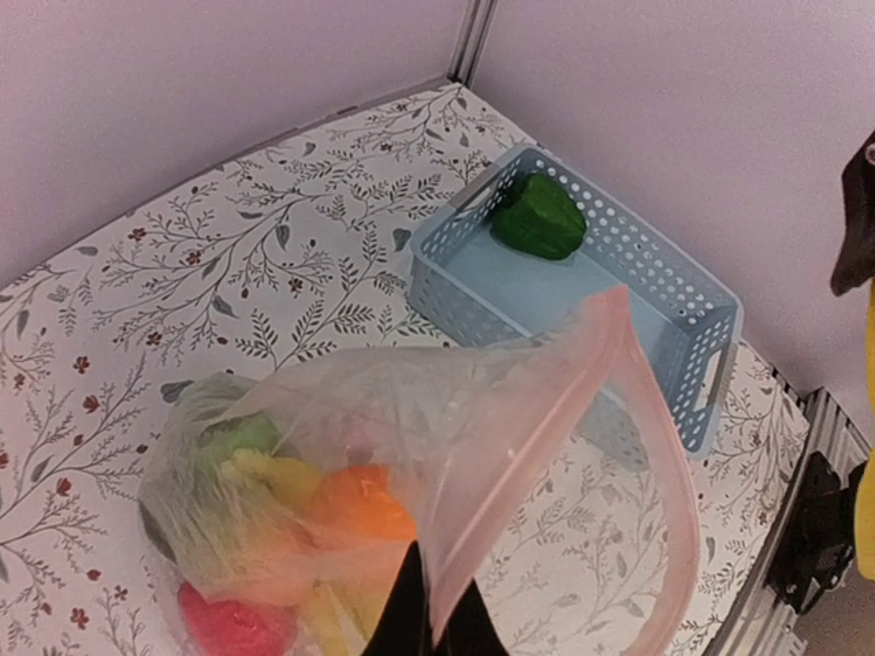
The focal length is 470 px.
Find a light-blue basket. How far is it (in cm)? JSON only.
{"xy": [487, 279], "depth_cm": 45.5}
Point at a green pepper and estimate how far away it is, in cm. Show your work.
Pixel: (539, 222)
Edges: (507, 196), (579, 246)
Apparent span = √((579 - 507)² + (246 - 196)²) = 88 px
Actual span ≈ 8.9 cm
Depth = focal length · actual span / apparent span = 470 · 8.9 / 88 = 47.5 cm
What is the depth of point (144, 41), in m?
0.306
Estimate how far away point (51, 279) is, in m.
0.355
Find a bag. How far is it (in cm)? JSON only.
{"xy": [290, 488], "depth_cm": 23.6}
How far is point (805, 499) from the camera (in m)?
0.400
